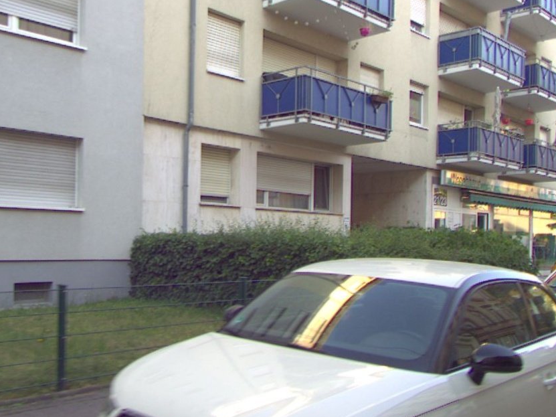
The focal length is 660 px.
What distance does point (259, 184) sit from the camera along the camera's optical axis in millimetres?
16418

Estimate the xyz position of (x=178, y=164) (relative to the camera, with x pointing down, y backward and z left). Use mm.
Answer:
(-896, -13759, 2045)

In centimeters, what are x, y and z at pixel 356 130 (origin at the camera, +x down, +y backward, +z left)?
(-178, -1688, -179)

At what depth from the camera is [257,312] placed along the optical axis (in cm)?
430

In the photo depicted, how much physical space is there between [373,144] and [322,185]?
2062mm

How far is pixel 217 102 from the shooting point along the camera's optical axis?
14.6 m

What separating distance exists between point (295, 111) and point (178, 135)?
10.1ft

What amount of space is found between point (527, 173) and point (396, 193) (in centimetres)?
707

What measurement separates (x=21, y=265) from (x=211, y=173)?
5.48 meters

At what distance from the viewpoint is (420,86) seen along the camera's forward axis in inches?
875

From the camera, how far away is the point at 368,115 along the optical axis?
1706 cm

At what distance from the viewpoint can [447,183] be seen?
23510mm

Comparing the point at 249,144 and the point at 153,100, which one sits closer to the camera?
the point at 153,100

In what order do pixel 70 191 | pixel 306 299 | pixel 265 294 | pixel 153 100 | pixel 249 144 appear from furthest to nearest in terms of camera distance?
1. pixel 249 144
2. pixel 153 100
3. pixel 70 191
4. pixel 265 294
5. pixel 306 299

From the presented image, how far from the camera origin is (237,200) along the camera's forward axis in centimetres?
1544

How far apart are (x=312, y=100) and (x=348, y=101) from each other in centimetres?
141

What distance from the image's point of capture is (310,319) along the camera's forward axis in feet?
14.8

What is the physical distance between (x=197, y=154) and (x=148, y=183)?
150 cm

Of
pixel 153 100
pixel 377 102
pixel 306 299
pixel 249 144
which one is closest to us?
pixel 306 299

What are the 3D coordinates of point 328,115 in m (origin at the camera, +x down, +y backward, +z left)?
(-2.37, -18.59, -1.25)

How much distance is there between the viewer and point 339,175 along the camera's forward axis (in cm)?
1889

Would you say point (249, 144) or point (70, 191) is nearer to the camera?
point (70, 191)

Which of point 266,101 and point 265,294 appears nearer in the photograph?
point 265,294
